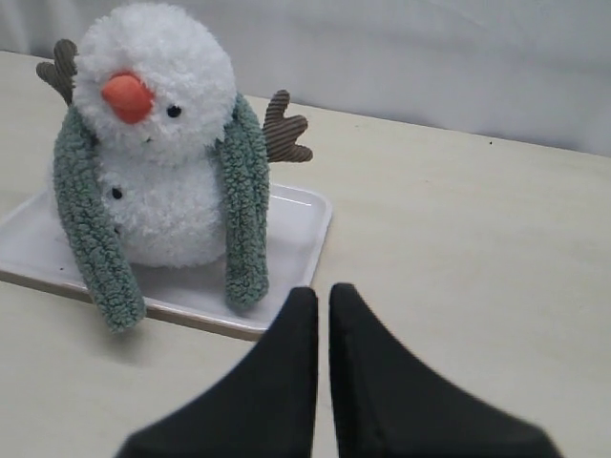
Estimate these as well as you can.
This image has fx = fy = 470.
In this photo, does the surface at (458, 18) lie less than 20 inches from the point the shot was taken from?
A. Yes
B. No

B

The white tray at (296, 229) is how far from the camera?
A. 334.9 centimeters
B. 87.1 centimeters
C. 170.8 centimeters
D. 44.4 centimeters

D

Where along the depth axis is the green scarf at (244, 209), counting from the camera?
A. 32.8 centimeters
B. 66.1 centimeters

A

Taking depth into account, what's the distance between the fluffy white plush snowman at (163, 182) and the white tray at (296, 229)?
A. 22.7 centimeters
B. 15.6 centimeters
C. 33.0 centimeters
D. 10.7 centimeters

B

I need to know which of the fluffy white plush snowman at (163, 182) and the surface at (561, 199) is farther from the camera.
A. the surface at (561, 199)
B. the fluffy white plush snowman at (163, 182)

A

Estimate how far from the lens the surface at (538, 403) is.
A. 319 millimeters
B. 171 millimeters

A

